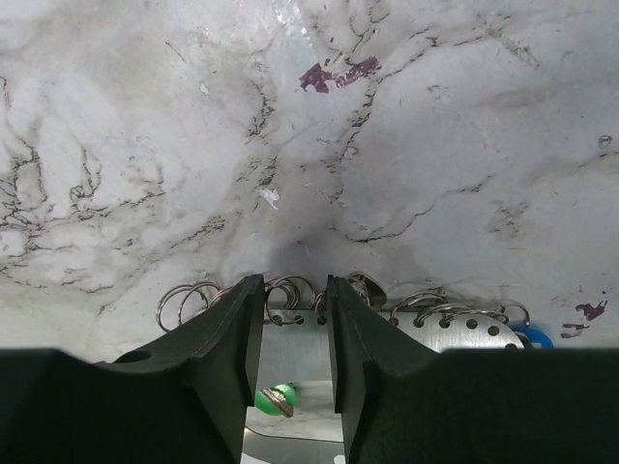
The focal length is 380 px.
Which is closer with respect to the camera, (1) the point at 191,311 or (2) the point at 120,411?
(2) the point at 120,411

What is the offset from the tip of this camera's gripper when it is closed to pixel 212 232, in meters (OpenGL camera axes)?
(-0.035, 0.021, -0.010)

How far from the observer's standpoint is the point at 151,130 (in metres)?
0.141

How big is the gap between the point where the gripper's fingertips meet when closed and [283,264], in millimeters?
14

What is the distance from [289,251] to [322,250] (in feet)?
0.045

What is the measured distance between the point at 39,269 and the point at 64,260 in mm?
19

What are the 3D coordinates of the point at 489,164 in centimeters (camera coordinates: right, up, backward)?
(5.9, 2.4, -12.6)

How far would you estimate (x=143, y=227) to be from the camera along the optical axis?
6.44 inches

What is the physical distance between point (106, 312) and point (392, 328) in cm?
16.3

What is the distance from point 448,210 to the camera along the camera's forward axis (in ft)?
0.446

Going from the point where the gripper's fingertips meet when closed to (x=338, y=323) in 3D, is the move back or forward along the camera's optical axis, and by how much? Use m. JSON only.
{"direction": "back", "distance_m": 0.027}

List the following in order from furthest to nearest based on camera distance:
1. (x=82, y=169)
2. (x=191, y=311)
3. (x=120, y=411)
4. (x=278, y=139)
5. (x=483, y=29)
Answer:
(x=191, y=311), (x=82, y=169), (x=278, y=139), (x=483, y=29), (x=120, y=411)

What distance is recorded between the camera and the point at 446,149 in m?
0.126

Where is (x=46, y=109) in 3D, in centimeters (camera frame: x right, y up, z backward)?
(-10.2, 4.9, -14.4)

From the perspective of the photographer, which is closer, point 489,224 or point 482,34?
point 482,34

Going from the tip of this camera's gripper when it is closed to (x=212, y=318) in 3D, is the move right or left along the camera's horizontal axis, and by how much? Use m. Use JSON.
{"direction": "left", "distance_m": 0.019}

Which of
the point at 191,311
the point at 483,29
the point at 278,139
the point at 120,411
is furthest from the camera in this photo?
the point at 191,311

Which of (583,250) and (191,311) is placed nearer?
(583,250)

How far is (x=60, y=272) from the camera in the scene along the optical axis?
7.34 inches

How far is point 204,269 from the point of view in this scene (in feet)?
0.555

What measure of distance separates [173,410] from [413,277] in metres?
0.110

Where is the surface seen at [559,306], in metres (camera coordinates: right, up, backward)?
(0.097, -0.028, -0.148)

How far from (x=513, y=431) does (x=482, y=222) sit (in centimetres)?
11.7

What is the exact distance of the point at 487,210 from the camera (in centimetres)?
13.4

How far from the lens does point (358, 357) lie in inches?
3.32

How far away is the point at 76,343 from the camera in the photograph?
0.213m

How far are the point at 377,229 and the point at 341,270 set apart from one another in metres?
0.024
